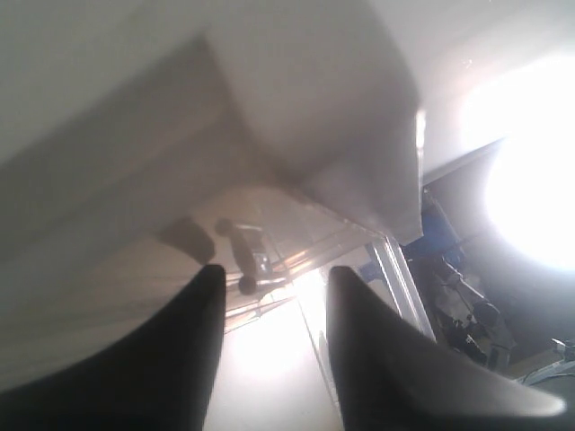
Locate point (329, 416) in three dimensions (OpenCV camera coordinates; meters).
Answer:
(0.062, 0.312, 0.631)

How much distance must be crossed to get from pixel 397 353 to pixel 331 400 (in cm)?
65.9

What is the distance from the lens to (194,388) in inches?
3.60

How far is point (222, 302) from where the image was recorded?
0.380ft

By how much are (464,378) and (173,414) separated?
0.143ft

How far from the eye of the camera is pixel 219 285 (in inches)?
4.35

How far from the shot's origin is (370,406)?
8.3cm

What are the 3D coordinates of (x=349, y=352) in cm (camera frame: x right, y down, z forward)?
(1.4, 3.5, 10.0)

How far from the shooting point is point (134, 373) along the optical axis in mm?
64

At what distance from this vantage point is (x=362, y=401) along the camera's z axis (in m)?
0.089

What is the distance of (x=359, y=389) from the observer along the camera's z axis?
0.299ft

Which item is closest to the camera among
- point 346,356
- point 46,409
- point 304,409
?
point 46,409

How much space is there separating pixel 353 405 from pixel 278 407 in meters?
0.464

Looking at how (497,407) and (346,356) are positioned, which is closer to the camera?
(497,407)

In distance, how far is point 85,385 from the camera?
59 mm

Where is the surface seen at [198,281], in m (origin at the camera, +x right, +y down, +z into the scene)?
(-0.020, 0.020, 0.103)

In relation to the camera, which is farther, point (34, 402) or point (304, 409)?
point (304, 409)

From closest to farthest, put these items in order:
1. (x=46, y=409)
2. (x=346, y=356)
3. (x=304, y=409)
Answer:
(x=46, y=409) < (x=346, y=356) < (x=304, y=409)

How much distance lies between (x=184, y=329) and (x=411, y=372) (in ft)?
0.134

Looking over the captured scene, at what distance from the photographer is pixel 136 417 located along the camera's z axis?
4.9 centimetres
